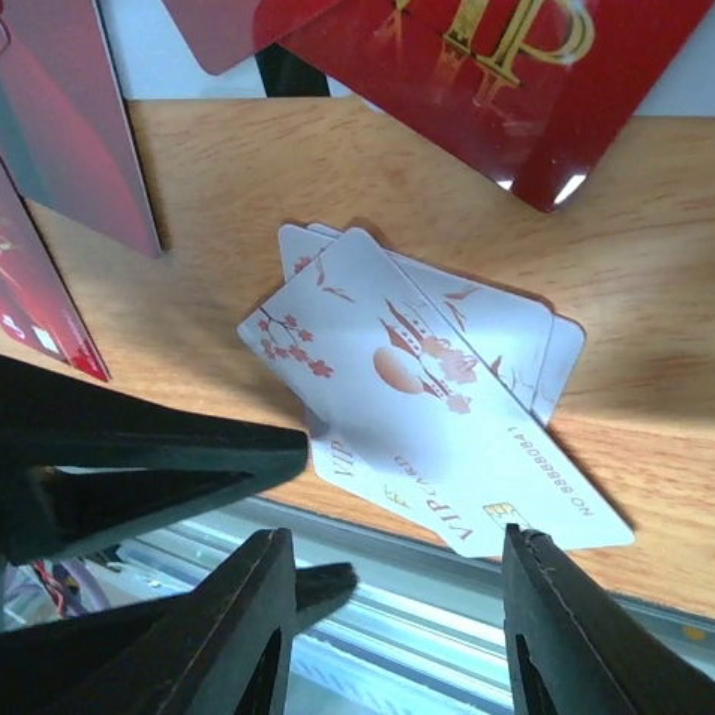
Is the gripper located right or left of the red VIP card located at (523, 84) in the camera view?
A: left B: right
A

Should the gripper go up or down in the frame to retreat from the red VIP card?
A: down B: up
A

